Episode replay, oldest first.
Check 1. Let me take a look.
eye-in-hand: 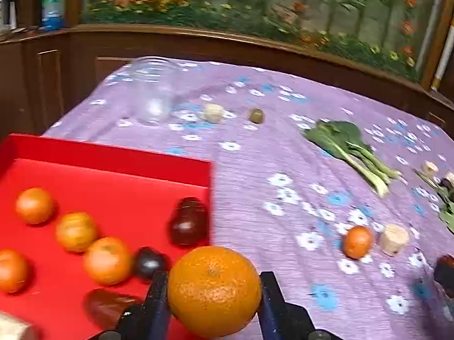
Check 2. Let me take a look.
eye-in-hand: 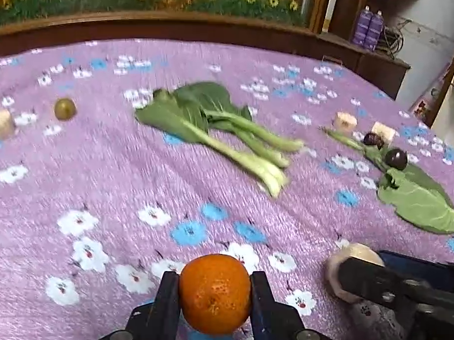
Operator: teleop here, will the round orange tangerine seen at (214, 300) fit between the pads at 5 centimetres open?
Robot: Yes.
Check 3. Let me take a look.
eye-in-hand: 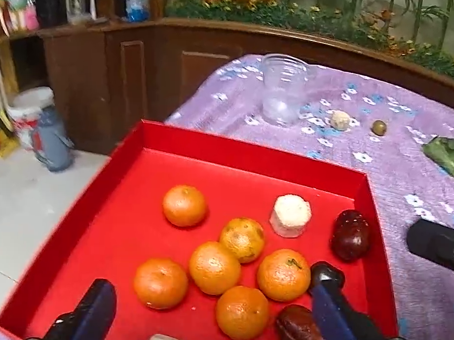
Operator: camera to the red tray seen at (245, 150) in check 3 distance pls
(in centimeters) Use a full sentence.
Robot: The z-distance from the camera to the red tray seen at (245, 150) in check 3 is 29.1 centimetres.
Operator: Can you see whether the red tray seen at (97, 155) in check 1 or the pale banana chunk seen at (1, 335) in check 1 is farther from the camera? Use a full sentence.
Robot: Of the pair the red tray seen at (97, 155) in check 1 and the pale banana chunk seen at (1, 335) in check 1, the one farther out is the red tray.
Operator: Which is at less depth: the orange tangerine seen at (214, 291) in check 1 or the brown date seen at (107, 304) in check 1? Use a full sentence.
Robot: Between the brown date seen at (107, 304) in check 1 and the orange tangerine seen at (214, 291) in check 1, the nearer to the camera turns out to be the orange tangerine.
